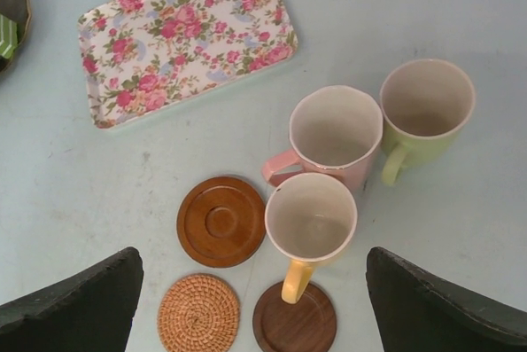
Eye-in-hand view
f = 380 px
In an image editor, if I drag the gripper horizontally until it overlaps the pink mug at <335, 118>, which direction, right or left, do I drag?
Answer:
right
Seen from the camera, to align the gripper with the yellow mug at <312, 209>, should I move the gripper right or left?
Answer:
right
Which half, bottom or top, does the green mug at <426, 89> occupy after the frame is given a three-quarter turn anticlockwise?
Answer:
bottom
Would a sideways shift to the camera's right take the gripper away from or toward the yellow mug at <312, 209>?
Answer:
toward
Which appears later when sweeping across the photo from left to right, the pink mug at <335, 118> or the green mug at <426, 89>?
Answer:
the green mug
